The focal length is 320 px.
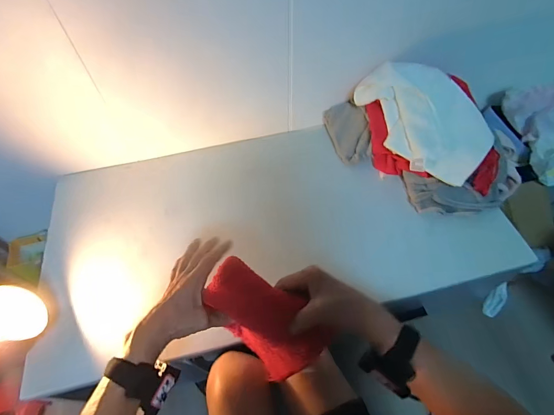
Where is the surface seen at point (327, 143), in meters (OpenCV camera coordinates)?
(0.133, -0.169, 0.849)

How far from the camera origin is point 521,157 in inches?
33.72

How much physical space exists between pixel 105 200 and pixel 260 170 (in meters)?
0.362

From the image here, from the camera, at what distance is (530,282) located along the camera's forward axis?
976 millimetres

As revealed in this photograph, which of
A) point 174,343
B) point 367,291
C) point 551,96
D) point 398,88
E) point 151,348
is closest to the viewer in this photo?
point 151,348

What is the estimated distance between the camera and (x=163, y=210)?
2.375 ft

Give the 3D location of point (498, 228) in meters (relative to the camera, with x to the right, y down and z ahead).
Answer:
(0.466, 0.044, 0.677)

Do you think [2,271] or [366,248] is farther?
[2,271]

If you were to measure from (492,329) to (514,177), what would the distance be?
478mm

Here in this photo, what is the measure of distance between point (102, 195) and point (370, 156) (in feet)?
2.078

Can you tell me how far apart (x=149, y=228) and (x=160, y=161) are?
8.13 inches

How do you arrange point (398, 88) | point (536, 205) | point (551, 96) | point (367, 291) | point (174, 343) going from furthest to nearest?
point (536, 205) → point (551, 96) → point (398, 88) → point (367, 291) → point (174, 343)

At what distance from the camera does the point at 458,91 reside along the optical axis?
66.5 centimetres

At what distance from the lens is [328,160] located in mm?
814

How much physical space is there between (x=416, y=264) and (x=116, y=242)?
0.616 meters

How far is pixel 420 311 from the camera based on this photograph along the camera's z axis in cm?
74.9

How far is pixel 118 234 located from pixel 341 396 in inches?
20.91

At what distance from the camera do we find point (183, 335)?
41.0 centimetres

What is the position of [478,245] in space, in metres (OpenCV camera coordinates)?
(0.417, 0.079, 0.666)

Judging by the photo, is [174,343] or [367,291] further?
[367,291]

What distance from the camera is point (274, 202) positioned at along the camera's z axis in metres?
0.757

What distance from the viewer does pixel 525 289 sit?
3.226 feet

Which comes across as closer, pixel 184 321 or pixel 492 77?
pixel 184 321
